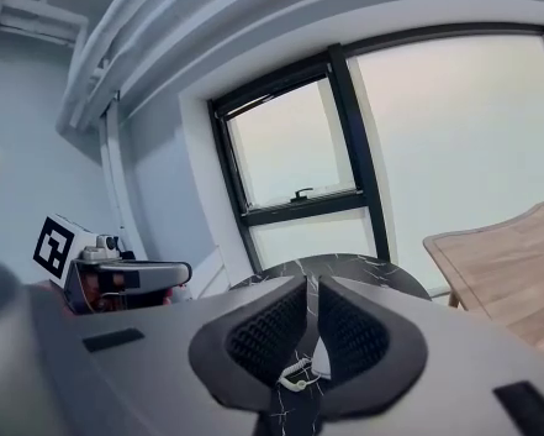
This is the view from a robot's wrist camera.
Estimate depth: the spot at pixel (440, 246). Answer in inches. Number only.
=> 20.0
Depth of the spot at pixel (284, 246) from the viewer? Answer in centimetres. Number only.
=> 134.6
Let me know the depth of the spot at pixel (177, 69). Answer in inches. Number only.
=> 37.1
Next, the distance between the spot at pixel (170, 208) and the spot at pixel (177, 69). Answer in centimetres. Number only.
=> 90.9
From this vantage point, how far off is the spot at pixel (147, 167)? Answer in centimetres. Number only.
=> 130.0
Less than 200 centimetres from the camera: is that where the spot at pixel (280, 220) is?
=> yes
